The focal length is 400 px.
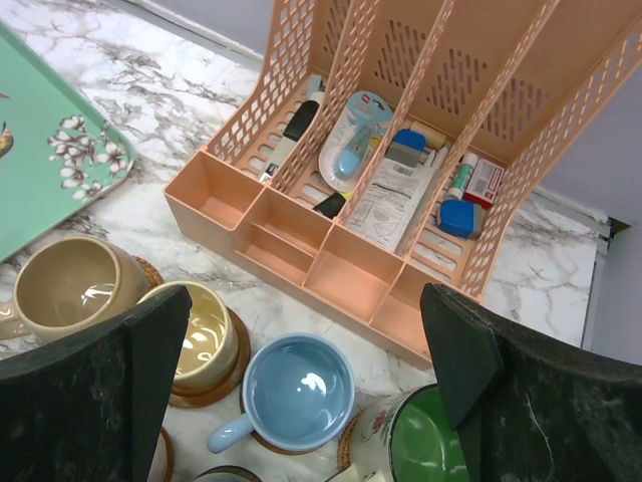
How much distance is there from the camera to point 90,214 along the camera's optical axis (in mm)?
461

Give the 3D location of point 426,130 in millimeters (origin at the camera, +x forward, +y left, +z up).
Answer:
(555, -146, 159)

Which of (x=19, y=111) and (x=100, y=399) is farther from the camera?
(x=19, y=111)

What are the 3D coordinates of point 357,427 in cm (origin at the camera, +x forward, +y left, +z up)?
(37.9, -3.3, -17.8)

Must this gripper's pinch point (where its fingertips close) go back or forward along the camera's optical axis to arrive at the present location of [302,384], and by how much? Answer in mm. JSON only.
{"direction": "forward", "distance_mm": 249}

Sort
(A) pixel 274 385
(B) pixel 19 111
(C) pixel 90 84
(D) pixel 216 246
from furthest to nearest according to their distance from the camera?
(C) pixel 90 84
(B) pixel 19 111
(D) pixel 216 246
(A) pixel 274 385

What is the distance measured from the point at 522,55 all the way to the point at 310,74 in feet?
1.021

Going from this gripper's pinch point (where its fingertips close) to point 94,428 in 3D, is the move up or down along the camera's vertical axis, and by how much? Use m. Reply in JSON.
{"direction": "down", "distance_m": 0.022}

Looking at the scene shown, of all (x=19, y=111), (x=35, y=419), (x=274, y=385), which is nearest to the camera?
(x=35, y=419)

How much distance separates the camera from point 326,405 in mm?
390

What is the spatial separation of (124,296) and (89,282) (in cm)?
9.1

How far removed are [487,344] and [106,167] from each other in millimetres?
512

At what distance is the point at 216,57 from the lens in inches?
23.40

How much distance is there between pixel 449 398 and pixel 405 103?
0.396 meters

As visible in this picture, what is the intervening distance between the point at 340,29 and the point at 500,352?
20.49 inches

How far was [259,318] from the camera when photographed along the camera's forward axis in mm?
434

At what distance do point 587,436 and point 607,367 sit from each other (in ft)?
0.049

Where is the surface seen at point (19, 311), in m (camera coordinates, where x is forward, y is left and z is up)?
(0.317, 0.247, -0.056)

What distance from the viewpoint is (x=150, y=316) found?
115 mm

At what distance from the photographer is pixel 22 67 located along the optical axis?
53.3cm

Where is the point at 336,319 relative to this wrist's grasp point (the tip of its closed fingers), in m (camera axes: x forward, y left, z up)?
(0.285, -0.022, -0.066)

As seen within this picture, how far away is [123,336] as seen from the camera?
0.099 metres

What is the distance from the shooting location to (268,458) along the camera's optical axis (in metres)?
0.378

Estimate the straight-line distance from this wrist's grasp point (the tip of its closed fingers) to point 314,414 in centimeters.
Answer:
28.2

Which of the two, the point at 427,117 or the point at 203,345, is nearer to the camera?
the point at 203,345

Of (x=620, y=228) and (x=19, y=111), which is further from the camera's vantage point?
(x=620, y=228)

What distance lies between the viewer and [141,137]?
0.516 metres
